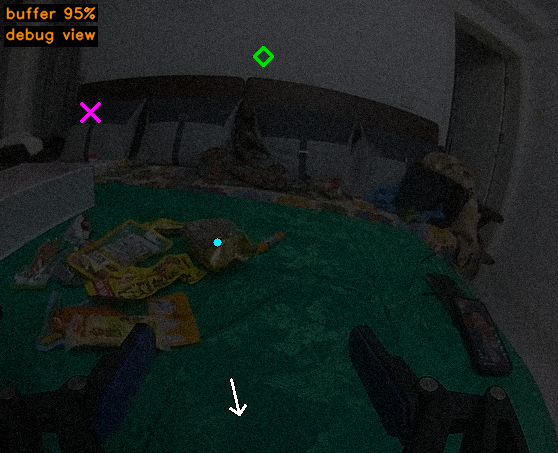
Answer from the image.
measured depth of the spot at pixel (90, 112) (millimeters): 1395
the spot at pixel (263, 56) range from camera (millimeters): 1496
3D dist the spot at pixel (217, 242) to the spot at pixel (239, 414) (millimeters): 229
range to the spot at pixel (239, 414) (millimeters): 183
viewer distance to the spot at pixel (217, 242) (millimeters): 363
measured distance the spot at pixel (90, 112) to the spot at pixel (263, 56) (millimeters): 1195
